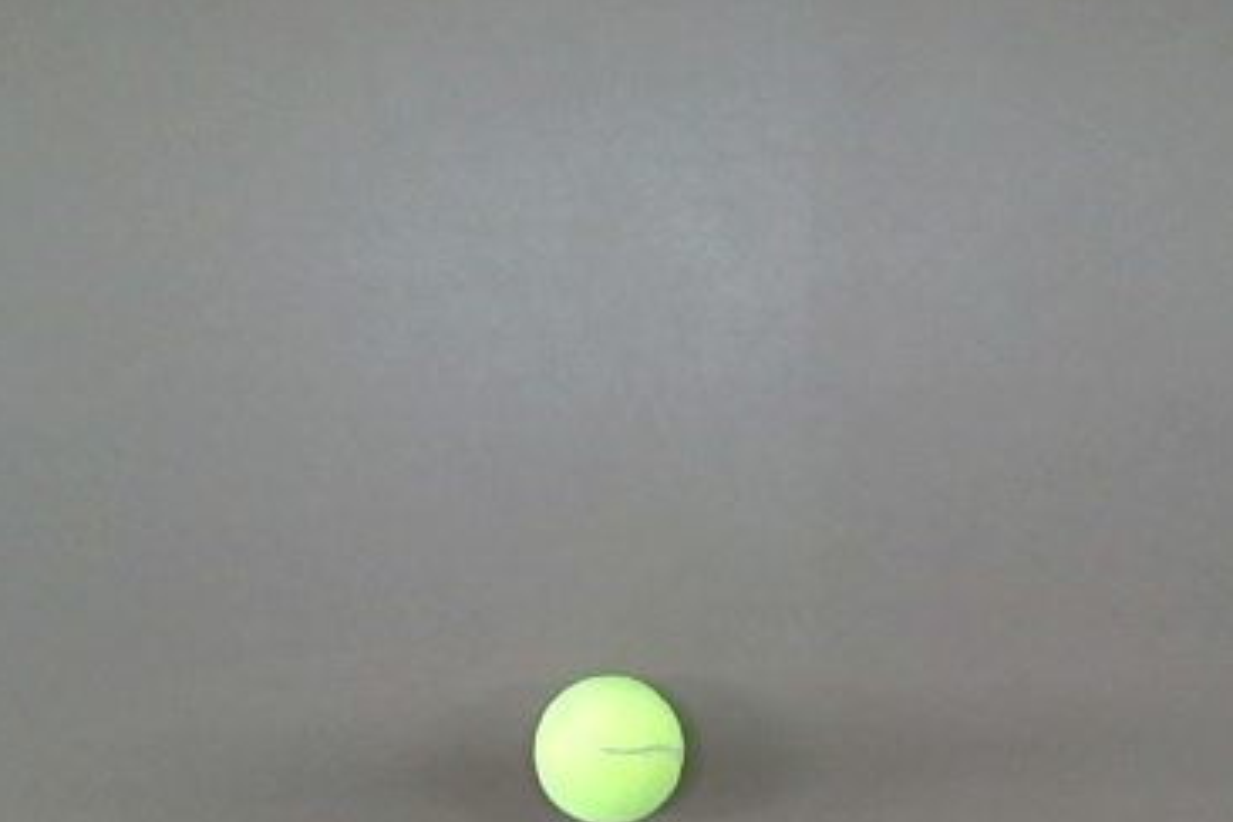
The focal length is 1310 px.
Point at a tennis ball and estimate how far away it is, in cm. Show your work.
Location: (608, 732)
Endpoints: (533, 751), (682, 751)
Apparent span = 682 - 533 = 149 px
Physical span ≈ 6.5 cm
Distance = focal length × physical span / apparent span = 1310 × 6.5 / 149 = 57.1 cm
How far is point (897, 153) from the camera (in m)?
0.575
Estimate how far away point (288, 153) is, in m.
0.572
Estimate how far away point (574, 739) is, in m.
0.570
